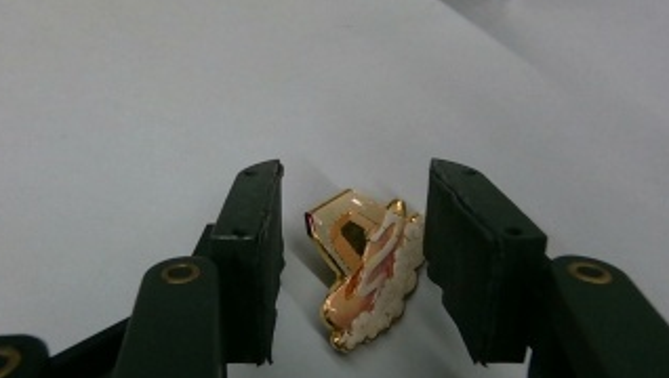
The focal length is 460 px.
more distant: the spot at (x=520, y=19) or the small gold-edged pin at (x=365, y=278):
the spot at (x=520, y=19)
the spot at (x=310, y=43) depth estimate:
14.1 centimetres
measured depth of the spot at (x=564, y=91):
14.1 centimetres
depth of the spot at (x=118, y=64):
13.2 centimetres
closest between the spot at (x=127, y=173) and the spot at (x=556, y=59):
the spot at (x=127, y=173)
